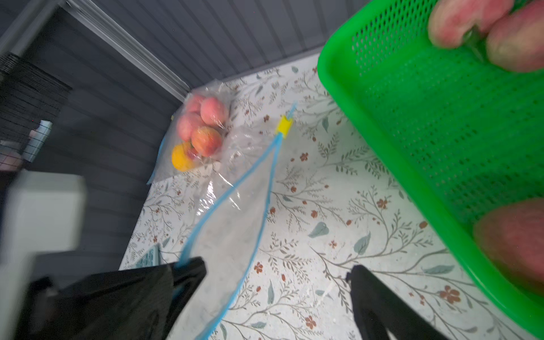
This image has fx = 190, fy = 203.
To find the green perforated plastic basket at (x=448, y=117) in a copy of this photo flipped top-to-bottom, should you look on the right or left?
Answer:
right
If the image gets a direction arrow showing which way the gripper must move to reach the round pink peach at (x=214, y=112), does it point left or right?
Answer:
left
